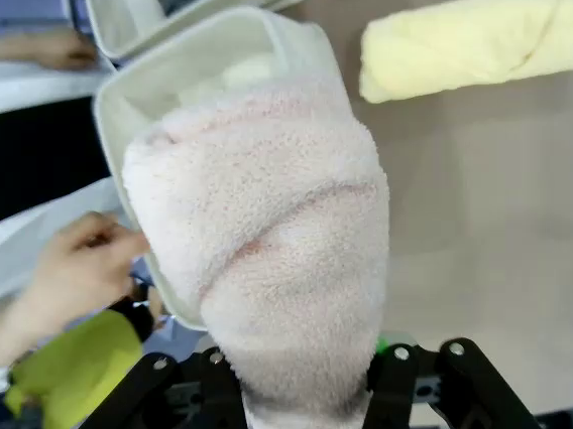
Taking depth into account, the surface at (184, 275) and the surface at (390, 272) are 14.2in apart.
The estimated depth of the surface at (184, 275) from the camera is 3.9in.
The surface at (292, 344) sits 3.8in from the camera.
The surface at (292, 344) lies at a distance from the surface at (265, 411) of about 1.1in.
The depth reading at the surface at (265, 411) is 4.1in.
